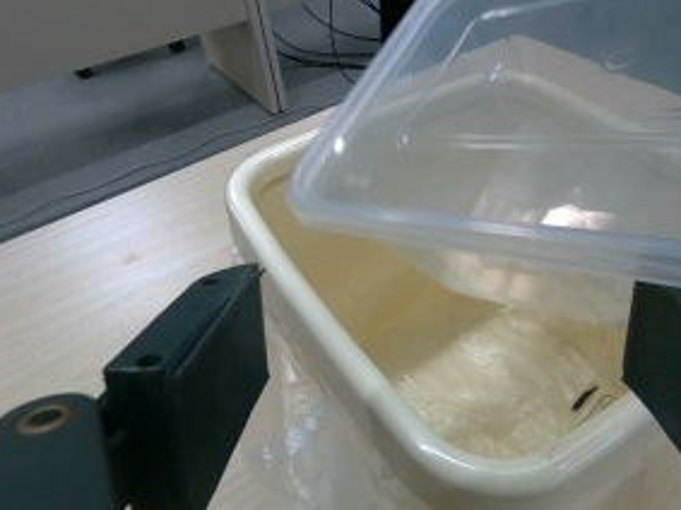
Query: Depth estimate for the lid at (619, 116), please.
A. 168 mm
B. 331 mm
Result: A. 168 mm
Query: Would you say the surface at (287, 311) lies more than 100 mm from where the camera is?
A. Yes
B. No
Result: A. Yes
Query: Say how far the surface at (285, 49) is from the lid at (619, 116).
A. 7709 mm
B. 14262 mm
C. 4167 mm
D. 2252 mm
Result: D. 2252 mm
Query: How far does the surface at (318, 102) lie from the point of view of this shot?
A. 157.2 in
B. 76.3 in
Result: B. 76.3 in
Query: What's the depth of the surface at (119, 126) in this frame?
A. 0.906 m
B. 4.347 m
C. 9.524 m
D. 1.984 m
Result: D. 1.984 m
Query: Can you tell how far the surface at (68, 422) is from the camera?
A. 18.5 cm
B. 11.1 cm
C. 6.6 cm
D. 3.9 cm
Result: C. 6.6 cm
